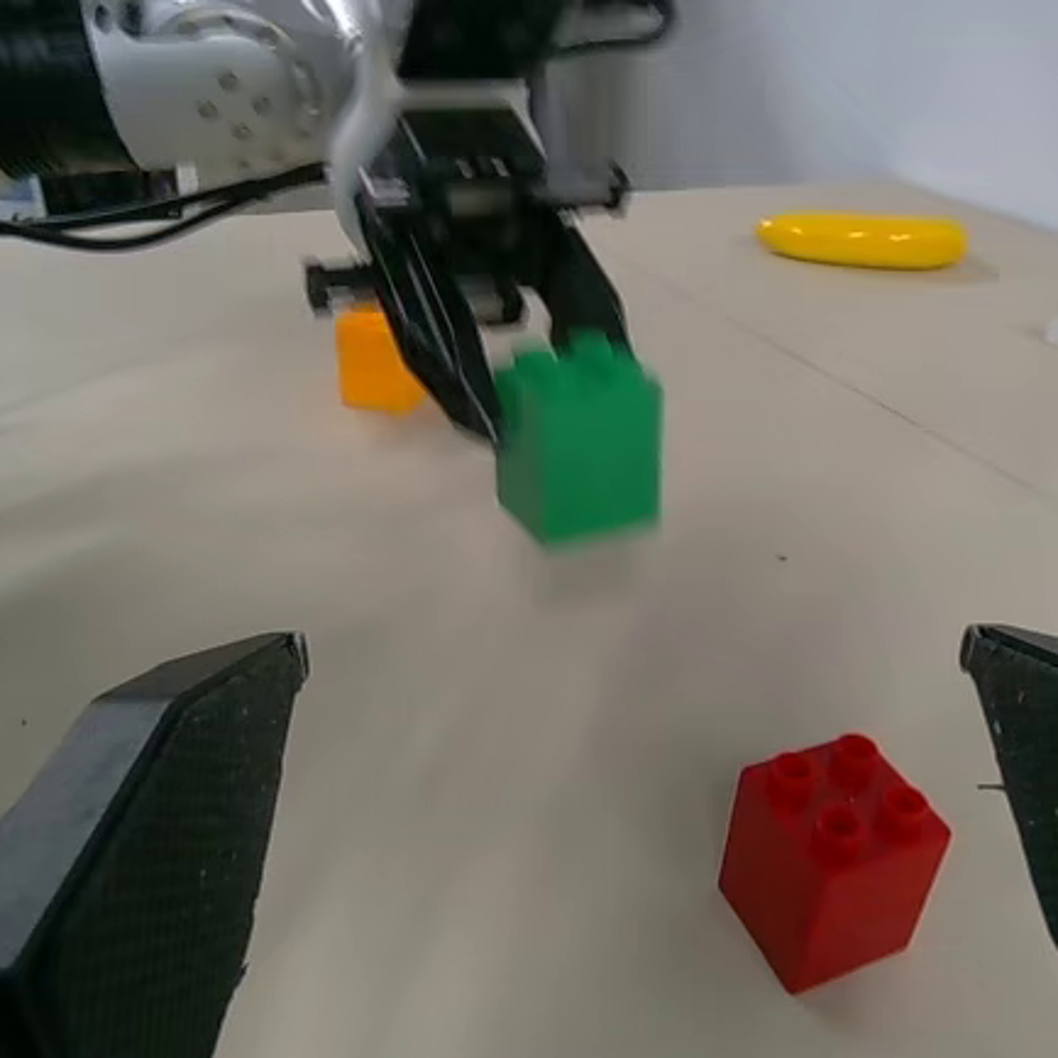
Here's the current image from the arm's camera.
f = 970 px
breadth of the held green cube at (x=577, y=441) = 43 mm.
further back: the red cube at (x=834, y=861) or the held green cube at (x=577, y=441) = The held green cube.
